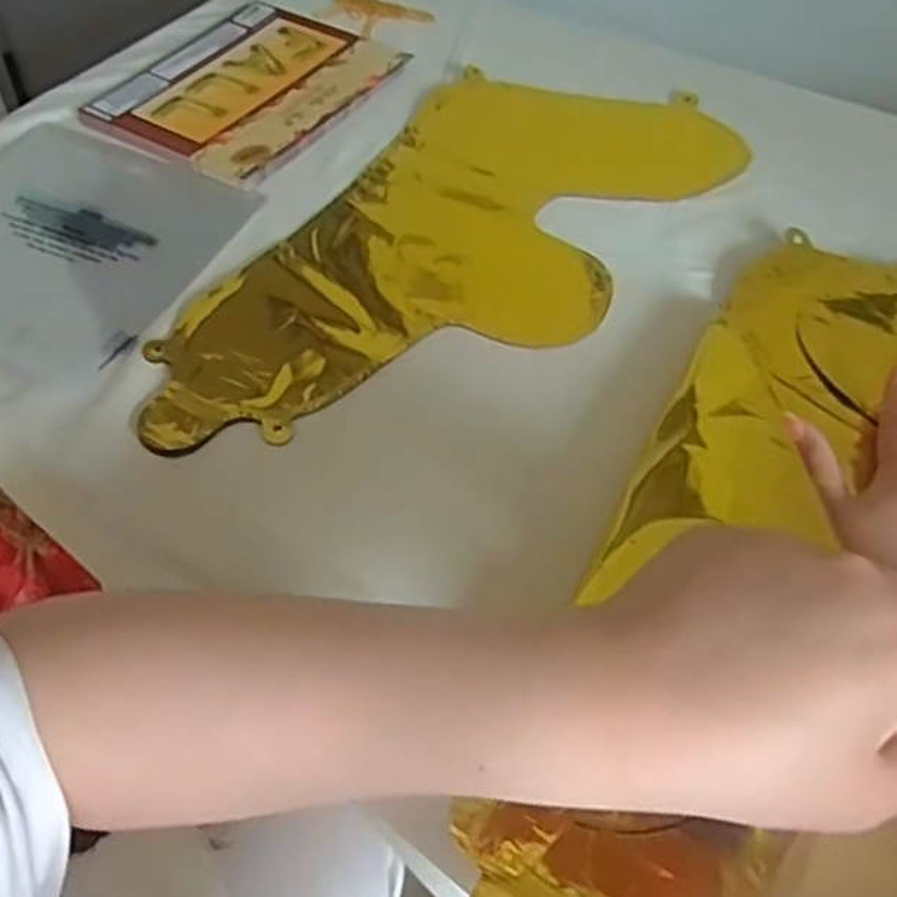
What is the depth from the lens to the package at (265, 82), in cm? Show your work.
Edges: (81, 118), (408, 54)
Actual size parallel to the image plane ≈ 25.4 cm
Size in the image = √((408 − 81)² + (118 − 54)²) = 333 px
Focal length ≈ 880 px
Distance = focal length × actual size ÷ size in the image = 880 × 25.4 ÷ 333 = 67.1 cm
